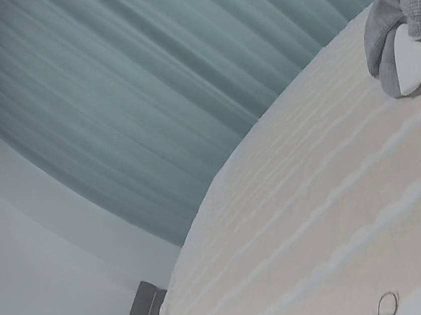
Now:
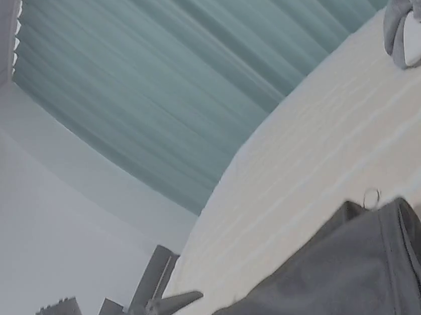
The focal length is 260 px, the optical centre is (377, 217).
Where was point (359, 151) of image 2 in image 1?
[356, 217]
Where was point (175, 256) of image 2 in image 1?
[160, 293]
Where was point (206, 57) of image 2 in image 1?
[172, 83]
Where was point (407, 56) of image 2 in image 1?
[402, 84]
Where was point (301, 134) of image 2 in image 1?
[278, 173]
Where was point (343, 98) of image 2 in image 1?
[324, 130]
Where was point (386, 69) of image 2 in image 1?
[373, 96]
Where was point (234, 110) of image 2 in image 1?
[206, 136]
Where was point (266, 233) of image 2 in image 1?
[251, 309]
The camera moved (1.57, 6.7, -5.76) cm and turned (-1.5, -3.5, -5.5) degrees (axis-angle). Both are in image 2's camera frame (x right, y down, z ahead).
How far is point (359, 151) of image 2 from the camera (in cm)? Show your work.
In image 1: (356, 217)
Lens distortion: small
Corrected for the turn = (356, 217) rotated by (1.5, 3.5, 5.5) degrees = (372, 209)
Disparity in y = 209 - 151 = 58 px
Pixels from centre = 209 - 217 = -8 px
Depth = (focal length * move down - pixels from centre * move ahead) / disparity = (260 * 6.7 - (-8) * (-5.76)) / 58 = (1742 - 46.08) / 58 = 1695.92 / 58 = 29.2 cm
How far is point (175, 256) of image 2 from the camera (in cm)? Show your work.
In image 1: (160, 293)
Lens distortion: too large to triangulate
Estimated depth ~ 203.7 cm
